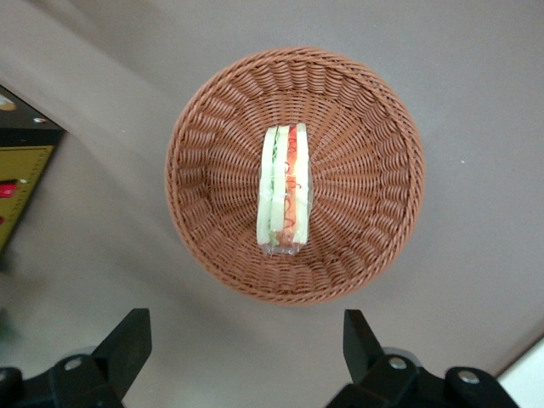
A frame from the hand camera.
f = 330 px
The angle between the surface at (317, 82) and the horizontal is 59 degrees.
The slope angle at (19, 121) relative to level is 89 degrees.
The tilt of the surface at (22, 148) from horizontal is 89 degrees.
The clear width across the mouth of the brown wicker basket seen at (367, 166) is 27 cm.
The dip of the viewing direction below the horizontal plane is 77 degrees.
